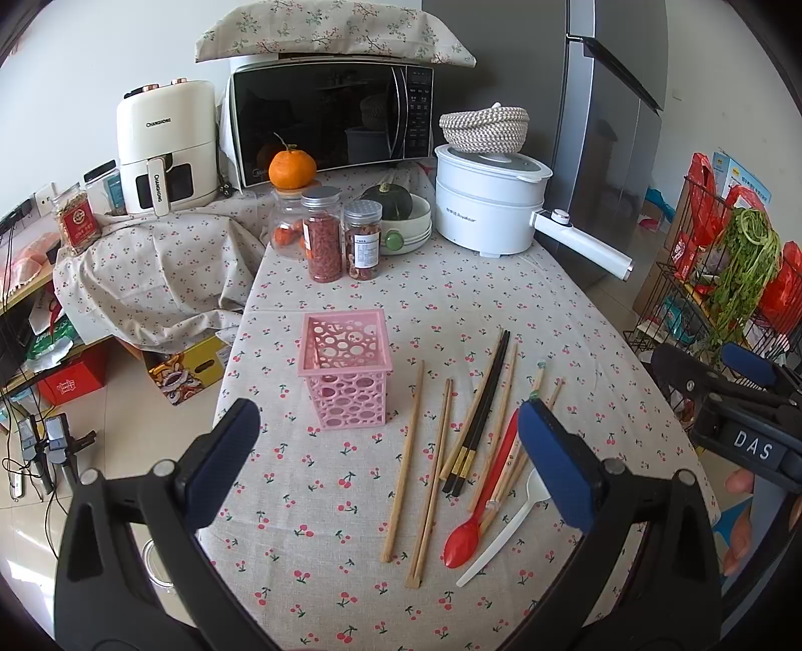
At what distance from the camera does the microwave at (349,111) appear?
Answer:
53.9 centimetres
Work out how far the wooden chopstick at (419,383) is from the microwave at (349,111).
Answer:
54.9 centimetres
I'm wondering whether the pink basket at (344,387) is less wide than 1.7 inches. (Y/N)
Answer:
N
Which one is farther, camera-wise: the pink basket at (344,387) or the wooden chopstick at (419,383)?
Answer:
the wooden chopstick
